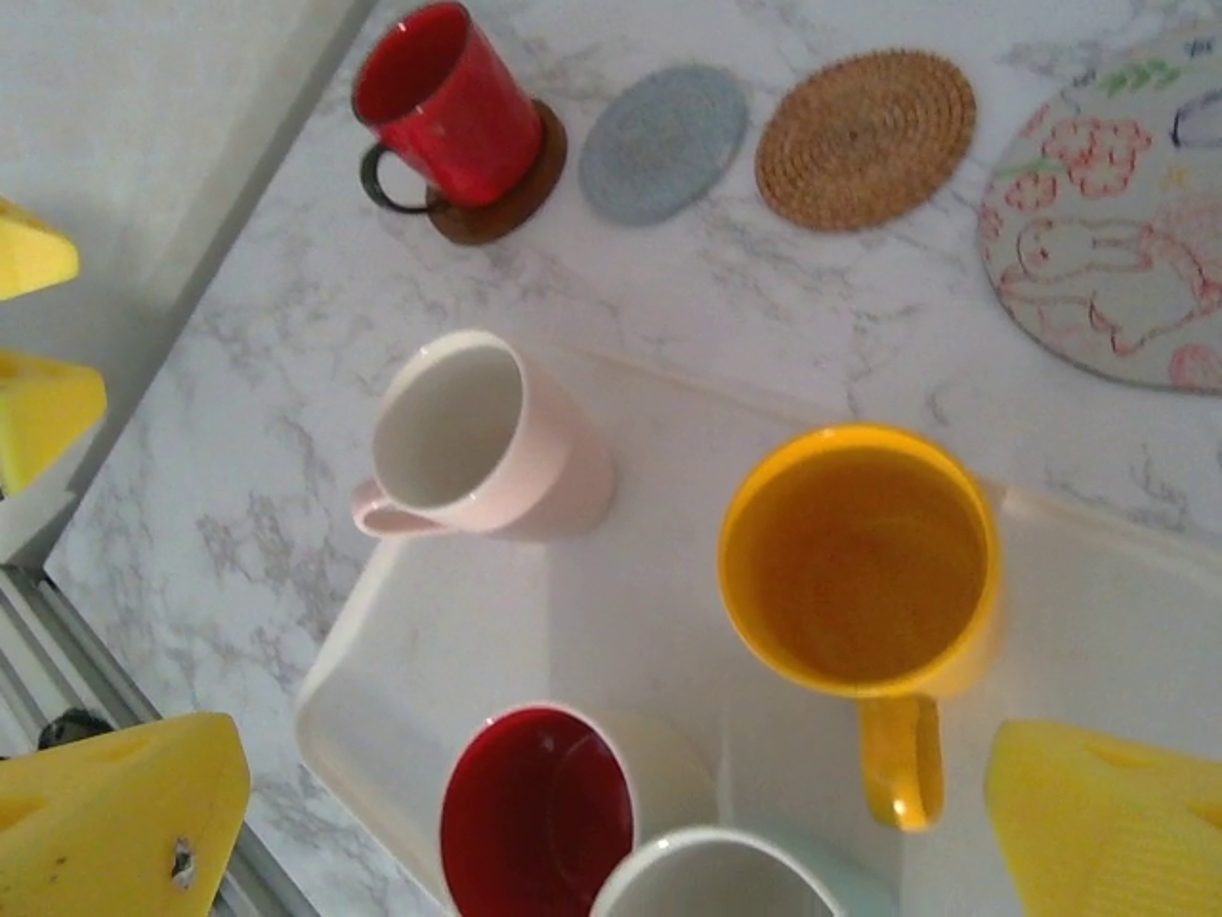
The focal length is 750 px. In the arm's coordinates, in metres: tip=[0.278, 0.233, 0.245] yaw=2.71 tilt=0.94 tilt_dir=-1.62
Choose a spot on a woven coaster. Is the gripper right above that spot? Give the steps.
Woven coaster: pixel (863, 138)
Where the gripper would land: (849, 779)
Error right in the image ≈ 0.030 m
Error up in the image ≈ 0.299 m
Image right, in the arm's axes = (cos(yaw), sin(yaw)) = (cos(2.71), sin(2.71)) = (-0.908, 0.418)
Image up, in the arm's axes = (-sin(yaw), cos(yaw)) = (-0.418, -0.908)
Move = error right × image right + error up × image up = 0.030 × (-0.908, 0.418) + 0.299 × (-0.418, -0.908) = (-0.152, -0.259) m
Target = tip + move = (0.278, 0.233) + (-0.152, -0.259) = (0.126, -0.026) m
Length of the move = √((-0.152)² + (-0.259)²) = 0.300 m
Lined up (within 0.02 m)? 0.300 ≥ 0.02, so no
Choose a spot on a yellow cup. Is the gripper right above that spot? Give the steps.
Yellow cup: pixel (860, 560)
Where the gripper would land: (849, 779)
Error right in the image ≈ 0.000 m
Error up in the image ≈ 0.083 m
Image right, in the arm's axes = (cos(yaw), sin(yaw)) = (cos(2.71), sin(2.71)) = (-0.908, 0.418)
Image up, in the arm's axes = (-sin(yaw), cos(yaw)) = (-0.418, -0.908)
Move = error right × image right + error up × image up = 0.000 × (-0.908, 0.418) + 0.083 × (-0.418, -0.908) = (-0.035, -0.075) m
Target = tip + move = (0.278, 0.233) + (-0.035, -0.075) = (0.243, 0.158) m
Length of the move = √((-0.035)² + (-0.075)²) = 0.083 m
Lined up (within 0.02 m)? 0.083 ≥ 0.02, so no
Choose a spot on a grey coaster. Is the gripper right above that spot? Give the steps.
Grey coaster: pixel (661, 119)
Where the gripper would land: (849, 779)
Error right in the image ≈ -0.079 m
Error up in the image ≈ 0.365 m
Image right, in the arm's axes = (cos(yaw), sin(yaw)) = (cos(2.71), sin(2.71)) = (-0.908, 0.418)
Image up, in the arm's axes = (-sin(yaw), cos(yaw)) = (-0.418, -0.908)
Move = error right × image right + error up × image up = -0.079 × (-0.908, 0.418) + 0.365 × (-0.418, -0.908) = (-0.081, -0.364) m
Target = tip + move = (0.278, 0.233) + (-0.081, -0.364) = (0.197, -0.131) m
Length of the move = √((-0.081)² + (-0.364)²) = 0.373 m
Lined up (within 0.02 m)? 0.373 ≥ 0.02, so no
